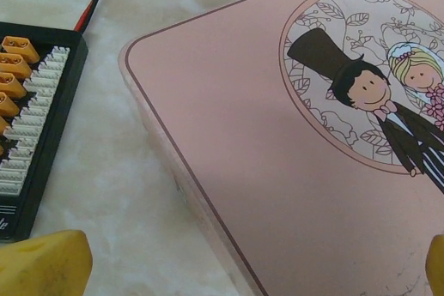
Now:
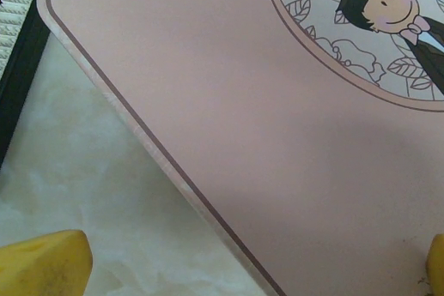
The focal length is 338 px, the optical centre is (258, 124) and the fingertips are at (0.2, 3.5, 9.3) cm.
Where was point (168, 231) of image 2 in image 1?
[182, 254]
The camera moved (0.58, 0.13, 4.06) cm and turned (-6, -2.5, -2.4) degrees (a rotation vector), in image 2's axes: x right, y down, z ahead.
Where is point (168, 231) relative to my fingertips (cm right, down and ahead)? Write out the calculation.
Match in image 1: (182, 254)
Lens distortion: small
Corrected for the turn = (182, 254) rotated by (6, 2.5, 2.4) degrees = (195, 211)
Disparity in x = 195 - 168 = 27 px
Pixels from centre = 195 - 258 = -63 px
Depth = (focal length · move right - pixels from centre · move ahead) / disparity = (338 · 0.58 - (-63) · 4.06) / 27 = (196.04 - (-255.78)) / 27 = 451.82 / 27 = 16.7 cm
Right of the camera = (x - centre x) · depth / focal length = (168 - 258) · 16.7 / 338 = -4.4 cm
Down from the camera = (y - centre y) · depth / focal length = (231 - 124) · 16.7 / 338 = 5.3 cm
Offset = (right, down, depth) - fingertips = (-4.4, 5.3, 16.7) - (0.2, 3.5, 9.3) = (-4.6, 1.8, 7.4) cm
Between the fingers? no
